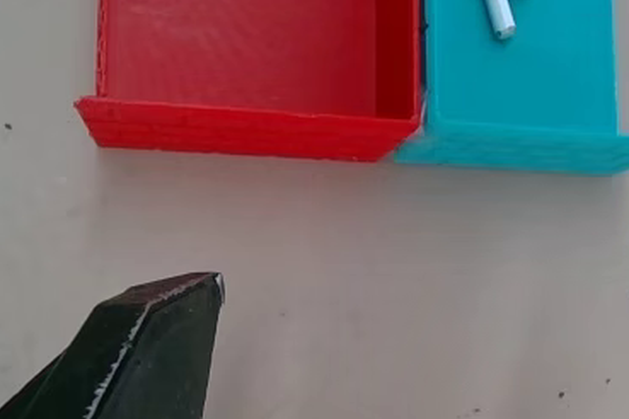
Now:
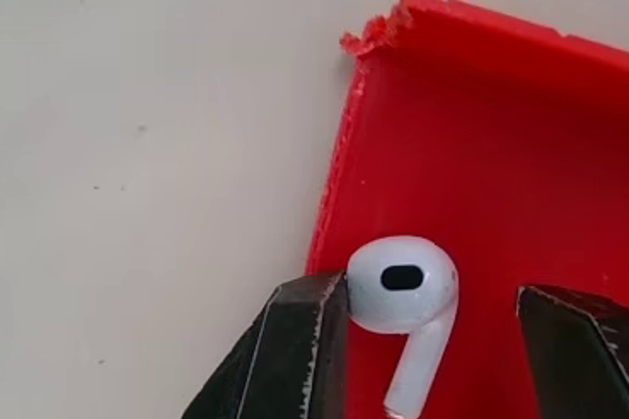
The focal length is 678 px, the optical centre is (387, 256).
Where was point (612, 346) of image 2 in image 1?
on the gripper
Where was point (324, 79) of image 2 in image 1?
out of view
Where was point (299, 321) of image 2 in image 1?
on the gripper
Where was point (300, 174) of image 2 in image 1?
out of view
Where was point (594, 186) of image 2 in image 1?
out of view
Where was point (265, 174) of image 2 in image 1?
out of view
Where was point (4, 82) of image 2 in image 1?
out of view
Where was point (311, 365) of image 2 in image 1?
on the gripper
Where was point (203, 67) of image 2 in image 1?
out of view
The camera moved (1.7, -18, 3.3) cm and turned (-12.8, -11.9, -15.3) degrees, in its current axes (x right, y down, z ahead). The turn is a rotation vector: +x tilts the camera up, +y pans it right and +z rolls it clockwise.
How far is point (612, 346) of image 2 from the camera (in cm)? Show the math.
In image 1: it moves with the camera, so can't triangulate
Depth ≈ 7.4 cm
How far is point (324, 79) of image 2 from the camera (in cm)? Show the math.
In image 1: out of view, so can't triangulate
Depth ≈ 10.1 cm
